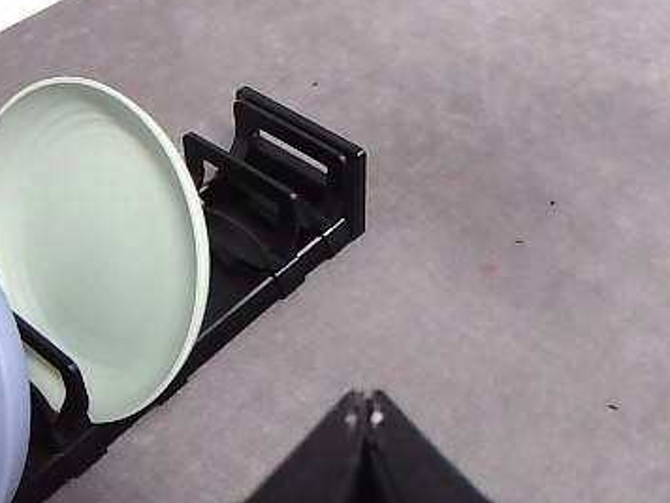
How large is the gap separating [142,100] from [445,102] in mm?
265

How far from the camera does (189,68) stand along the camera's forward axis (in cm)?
78.3

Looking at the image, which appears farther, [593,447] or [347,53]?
[347,53]

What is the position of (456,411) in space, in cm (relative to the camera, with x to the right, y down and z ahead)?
(7.5, 9.9, 52.8)

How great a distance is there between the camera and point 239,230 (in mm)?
613

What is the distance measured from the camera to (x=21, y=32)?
0.82 m

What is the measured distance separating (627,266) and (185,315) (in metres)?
0.32

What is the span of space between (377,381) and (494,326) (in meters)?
0.09

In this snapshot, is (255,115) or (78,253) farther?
(255,115)

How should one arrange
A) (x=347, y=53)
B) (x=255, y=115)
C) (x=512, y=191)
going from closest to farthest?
(x=255, y=115), (x=512, y=191), (x=347, y=53)

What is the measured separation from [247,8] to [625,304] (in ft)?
1.57

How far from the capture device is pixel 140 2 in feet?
2.81

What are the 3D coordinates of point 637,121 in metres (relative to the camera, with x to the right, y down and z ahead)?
(0.257, -0.111, 0.720)

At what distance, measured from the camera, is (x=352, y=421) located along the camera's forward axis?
0.387 feet

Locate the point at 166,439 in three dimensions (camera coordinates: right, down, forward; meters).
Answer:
(-0.102, 0.115, 0.524)

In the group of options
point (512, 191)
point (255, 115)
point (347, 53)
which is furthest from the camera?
point (347, 53)

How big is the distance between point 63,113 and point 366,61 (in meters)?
0.34

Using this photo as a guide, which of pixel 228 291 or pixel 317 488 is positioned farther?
pixel 228 291

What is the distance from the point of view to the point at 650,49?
0.79 meters

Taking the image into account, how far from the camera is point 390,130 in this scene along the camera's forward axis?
2.356 feet

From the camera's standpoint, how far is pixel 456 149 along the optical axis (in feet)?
2.30

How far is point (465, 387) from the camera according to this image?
53.9 cm

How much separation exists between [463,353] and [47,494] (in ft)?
0.87
